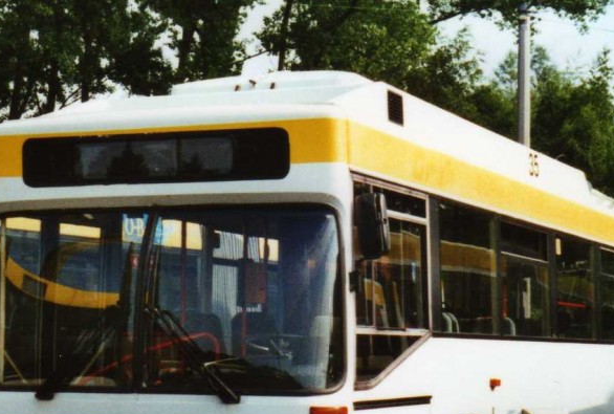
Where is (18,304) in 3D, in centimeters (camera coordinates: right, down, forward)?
(-173, 58, 927)

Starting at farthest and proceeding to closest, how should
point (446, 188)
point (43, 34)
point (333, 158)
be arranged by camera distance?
point (43, 34)
point (446, 188)
point (333, 158)

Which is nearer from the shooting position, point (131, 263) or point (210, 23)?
point (131, 263)

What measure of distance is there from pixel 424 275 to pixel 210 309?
6.75 feet

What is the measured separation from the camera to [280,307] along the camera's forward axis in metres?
8.83

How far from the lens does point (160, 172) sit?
9280mm

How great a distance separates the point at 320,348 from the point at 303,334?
4.9 inches

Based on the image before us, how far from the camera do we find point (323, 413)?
864 cm

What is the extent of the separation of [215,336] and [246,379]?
1.03 ft

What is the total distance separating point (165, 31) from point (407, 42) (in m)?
5.25

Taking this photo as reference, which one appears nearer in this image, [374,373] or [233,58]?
[374,373]

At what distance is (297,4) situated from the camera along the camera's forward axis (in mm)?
33687

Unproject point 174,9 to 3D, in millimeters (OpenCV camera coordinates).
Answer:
(-2787, -4138, 32765)

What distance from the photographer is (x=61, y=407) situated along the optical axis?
359 inches

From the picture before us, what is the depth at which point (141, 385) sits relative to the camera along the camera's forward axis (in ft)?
29.5

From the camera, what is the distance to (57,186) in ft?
31.1

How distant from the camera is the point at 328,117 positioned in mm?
9102

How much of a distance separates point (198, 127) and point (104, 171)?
0.64 m

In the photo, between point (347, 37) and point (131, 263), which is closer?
point (131, 263)

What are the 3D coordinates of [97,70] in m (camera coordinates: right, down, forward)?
(-4.45, -2.89, 33.07)

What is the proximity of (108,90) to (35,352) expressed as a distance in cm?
2485

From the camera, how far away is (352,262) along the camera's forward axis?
8.94m

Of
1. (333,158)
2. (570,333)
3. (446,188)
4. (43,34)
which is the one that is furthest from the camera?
(43,34)
